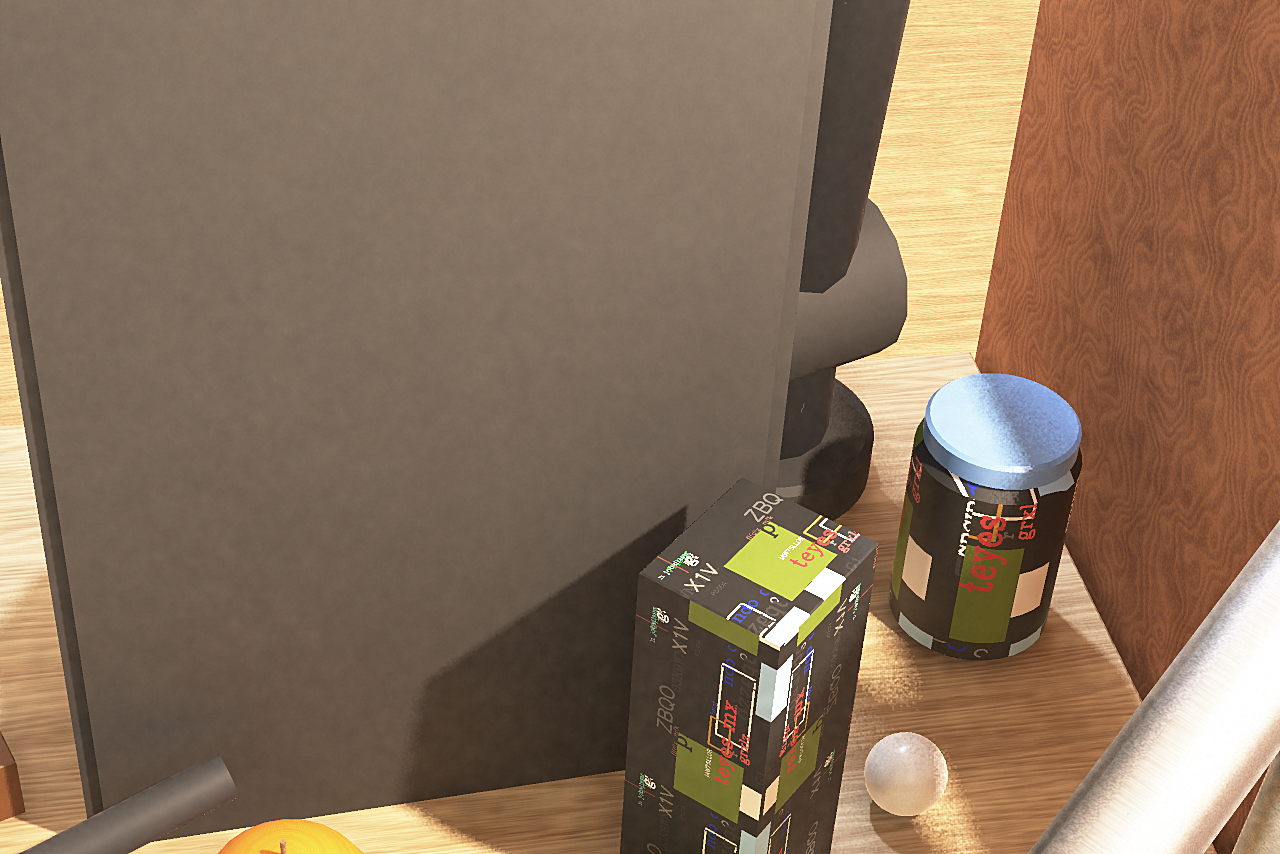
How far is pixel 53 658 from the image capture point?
1129mm

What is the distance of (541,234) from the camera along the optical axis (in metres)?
0.876

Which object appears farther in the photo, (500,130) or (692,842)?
(692,842)

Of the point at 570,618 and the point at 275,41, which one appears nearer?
the point at 275,41

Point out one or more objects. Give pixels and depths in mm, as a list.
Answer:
- jar [985, 516]: 1091 mm

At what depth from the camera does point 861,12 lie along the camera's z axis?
1.032 meters

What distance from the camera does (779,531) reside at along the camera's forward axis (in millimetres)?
930

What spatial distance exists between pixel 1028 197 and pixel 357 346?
1.701ft

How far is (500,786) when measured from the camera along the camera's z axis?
1.075m

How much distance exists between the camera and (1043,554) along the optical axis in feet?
3.661

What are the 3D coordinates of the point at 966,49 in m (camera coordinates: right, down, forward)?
(0.471, -0.544, 3.220)

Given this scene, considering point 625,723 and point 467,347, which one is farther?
point 625,723

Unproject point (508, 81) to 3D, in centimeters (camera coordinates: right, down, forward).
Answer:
(-4.9, -12.8, 82.9)

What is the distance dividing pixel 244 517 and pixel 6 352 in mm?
1732

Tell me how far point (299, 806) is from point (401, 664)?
0.323ft

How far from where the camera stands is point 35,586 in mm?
1168

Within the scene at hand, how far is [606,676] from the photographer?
3.427ft

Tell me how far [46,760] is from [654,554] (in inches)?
12.56
